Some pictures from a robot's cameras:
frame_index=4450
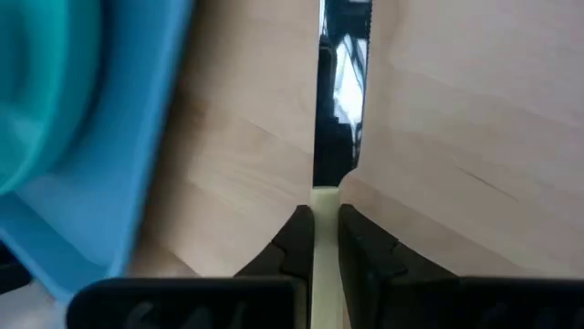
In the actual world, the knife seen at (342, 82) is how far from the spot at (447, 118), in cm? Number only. 4.2
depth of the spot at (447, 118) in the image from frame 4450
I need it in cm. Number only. 10.8
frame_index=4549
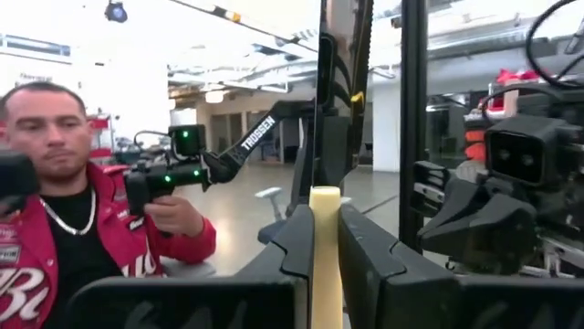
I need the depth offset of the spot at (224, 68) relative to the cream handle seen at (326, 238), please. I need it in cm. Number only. 527.6
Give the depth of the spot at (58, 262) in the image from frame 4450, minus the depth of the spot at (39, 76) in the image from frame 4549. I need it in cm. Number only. -401.0
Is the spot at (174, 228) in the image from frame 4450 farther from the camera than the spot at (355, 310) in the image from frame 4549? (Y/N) Y
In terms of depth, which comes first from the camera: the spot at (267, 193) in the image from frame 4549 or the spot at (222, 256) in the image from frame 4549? spot at (267, 193) in the image from frame 4549
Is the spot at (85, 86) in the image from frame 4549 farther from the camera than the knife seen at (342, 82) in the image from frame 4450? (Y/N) Y
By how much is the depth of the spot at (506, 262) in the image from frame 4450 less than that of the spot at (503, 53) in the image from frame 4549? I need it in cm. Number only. 402.8
